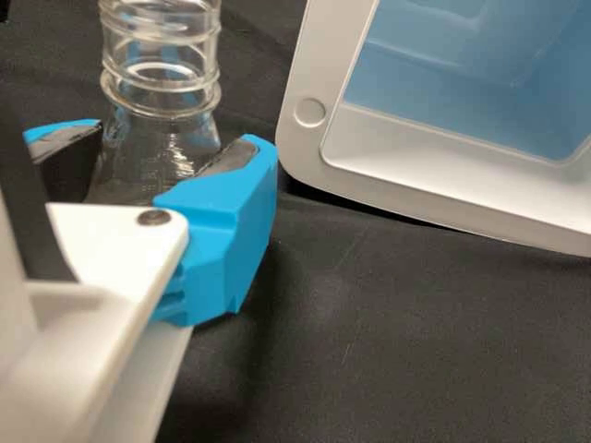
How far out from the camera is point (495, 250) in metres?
0.275

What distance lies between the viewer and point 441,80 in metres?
0.386

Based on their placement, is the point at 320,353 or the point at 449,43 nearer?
the point at 320,353

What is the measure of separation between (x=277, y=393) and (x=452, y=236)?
16.4 cm

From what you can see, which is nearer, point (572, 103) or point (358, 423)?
point (358, 423)

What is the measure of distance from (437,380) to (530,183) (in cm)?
17.7

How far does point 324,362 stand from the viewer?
7.52 inches

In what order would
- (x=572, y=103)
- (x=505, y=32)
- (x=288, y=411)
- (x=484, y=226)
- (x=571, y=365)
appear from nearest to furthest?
(x=288, y=411), (x=571, y=365), (x=484, y=226), (x=572, y=103), (x=505, y=32)

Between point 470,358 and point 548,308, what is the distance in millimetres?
77

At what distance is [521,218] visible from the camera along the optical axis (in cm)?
27.0

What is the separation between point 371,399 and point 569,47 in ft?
1.165

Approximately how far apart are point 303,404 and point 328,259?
84 mm

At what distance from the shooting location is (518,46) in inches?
15.13

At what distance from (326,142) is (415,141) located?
7.6 centimetres

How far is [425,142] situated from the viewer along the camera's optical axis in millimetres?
305

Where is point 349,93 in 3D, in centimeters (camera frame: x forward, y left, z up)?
(32.9, -4.7, 10.5)

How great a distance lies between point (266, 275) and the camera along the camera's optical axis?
21.7 centimetres

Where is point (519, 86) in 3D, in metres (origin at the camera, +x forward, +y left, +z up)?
(0.397, -0.222, 0.133)

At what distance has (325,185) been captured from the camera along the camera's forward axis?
268 millimetres

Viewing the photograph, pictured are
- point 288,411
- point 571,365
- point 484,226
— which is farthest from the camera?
point 484,226

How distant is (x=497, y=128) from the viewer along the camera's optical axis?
13.49 inches

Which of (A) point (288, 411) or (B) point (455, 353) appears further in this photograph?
(B) point (455, 353)

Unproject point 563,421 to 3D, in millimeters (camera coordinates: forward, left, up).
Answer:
(200, -134, -98)
